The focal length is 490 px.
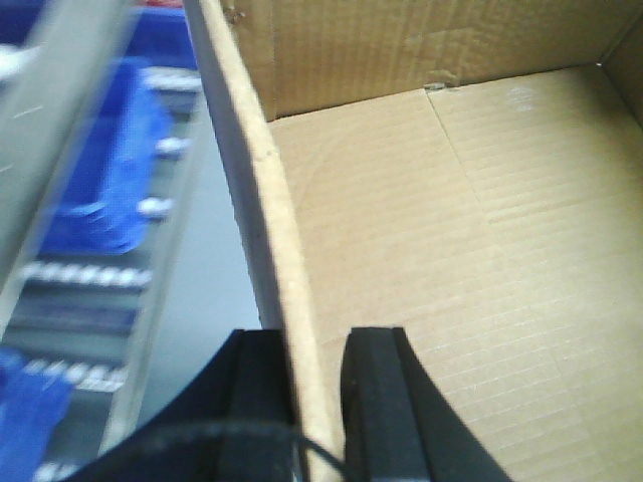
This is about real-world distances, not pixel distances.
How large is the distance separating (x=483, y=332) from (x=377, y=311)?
0.198 ft

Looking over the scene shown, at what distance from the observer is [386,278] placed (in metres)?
0.291

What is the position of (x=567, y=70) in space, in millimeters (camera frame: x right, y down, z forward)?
(191, -110, 371)

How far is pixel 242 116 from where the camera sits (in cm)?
11.0

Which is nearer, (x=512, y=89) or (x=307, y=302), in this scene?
(x=307, y=302)

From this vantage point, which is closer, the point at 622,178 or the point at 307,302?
the point at 307,302

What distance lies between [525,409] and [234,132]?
0.231 m

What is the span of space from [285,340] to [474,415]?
0.208m

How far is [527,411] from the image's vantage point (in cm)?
26.5

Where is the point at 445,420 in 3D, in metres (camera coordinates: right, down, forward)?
(0.022, 0.032, 0.079)

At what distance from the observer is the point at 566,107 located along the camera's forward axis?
35.8 centimetres

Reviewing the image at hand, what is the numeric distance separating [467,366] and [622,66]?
0.250 meters

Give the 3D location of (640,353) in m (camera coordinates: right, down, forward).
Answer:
(0.186, 0.076, 0.281)

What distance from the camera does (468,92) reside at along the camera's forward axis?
358 millimetres

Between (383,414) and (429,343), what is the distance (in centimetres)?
20.7

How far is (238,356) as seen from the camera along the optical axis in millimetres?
95

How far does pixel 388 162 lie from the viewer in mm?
332

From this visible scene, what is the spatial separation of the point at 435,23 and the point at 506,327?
184mm

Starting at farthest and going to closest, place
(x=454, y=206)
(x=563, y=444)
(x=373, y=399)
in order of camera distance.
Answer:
(x=454, y=206) > (x=563, y=444) > (x=373, y=399)

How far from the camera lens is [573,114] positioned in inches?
14.00

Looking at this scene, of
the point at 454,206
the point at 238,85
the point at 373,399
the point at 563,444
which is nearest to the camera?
the point at 373,399

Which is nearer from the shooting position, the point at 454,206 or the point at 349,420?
the point at 349,420

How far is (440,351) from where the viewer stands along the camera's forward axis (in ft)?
0.897
